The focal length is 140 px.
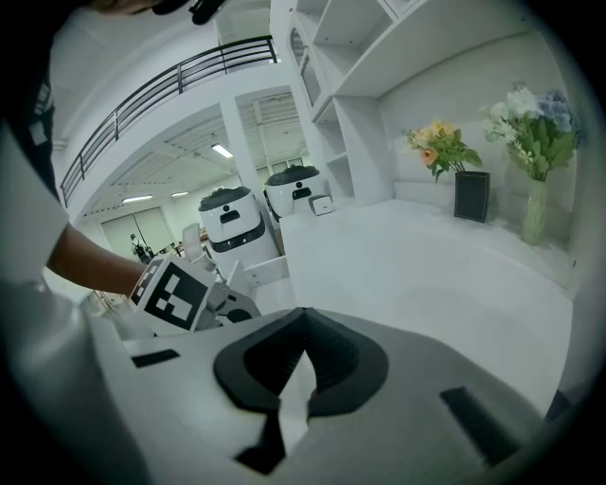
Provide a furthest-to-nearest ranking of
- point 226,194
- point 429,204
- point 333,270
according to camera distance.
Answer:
point 226,194
point 429,204
point 333,270

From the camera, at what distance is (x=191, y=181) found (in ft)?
12.358

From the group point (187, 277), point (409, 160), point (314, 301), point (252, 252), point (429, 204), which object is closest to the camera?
point (187, 277)

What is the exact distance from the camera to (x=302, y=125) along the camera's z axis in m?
1.597

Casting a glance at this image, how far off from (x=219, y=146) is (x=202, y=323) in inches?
144.55

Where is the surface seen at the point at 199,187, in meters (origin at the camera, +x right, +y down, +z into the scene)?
(-3.439, -1.643, 3.897)

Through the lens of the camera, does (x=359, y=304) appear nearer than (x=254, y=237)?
Yes

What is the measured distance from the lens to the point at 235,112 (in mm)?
1429

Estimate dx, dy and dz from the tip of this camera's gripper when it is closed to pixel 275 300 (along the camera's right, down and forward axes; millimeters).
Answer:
(-89, 148, 323)

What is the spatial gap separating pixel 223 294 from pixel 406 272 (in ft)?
0.923

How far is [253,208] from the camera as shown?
1277mm

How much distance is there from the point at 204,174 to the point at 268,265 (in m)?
5.045

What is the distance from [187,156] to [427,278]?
181.18 inches

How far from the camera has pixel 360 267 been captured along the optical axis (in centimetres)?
25.9

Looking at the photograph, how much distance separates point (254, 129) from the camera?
270.6 cm

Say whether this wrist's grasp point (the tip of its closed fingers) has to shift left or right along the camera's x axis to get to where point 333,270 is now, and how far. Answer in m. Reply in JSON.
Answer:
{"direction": "right", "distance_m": 0.063}

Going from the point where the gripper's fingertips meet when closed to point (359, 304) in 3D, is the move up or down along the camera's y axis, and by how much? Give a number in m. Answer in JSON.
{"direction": "down", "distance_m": 0.042}

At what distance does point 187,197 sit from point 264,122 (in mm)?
3680

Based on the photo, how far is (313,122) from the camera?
0.711 metres

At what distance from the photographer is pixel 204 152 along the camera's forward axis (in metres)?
3.004

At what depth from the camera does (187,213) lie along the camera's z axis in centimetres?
414.2

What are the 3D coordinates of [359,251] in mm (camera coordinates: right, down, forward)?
(122, 31, 310)

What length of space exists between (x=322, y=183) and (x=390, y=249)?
1.147 metres

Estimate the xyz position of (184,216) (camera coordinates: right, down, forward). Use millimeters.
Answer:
(-4246, -742, 4127)

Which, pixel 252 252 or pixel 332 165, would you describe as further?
pixel 252 252

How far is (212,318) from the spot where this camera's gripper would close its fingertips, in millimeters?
132
